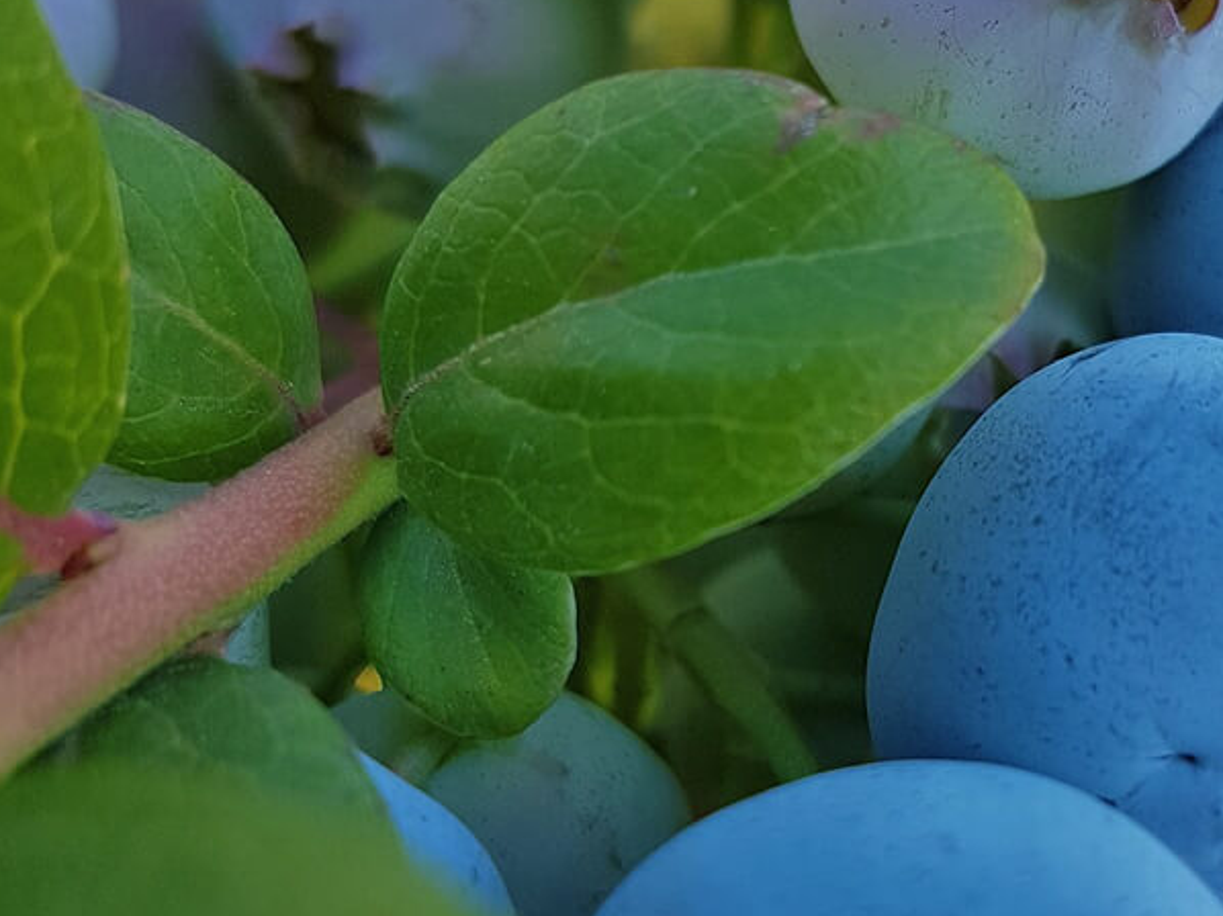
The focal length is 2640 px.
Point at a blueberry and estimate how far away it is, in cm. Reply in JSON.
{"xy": [1181, 612], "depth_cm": 7.0}
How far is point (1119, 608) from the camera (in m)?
0.070
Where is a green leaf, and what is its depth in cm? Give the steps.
Location: (682, 309)
Edge pixels: (399, 420), (1007, 187)
Size in the image = √((1007 - 399)² + (420 - 187)²) = 651 px
Actual size ≈ 1.6 cm
Depth = focal length × actual size / size in the image = 2640 × 1.6 / 651 = 6.5 cm
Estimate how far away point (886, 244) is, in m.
0.063
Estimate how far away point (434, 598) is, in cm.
7.2
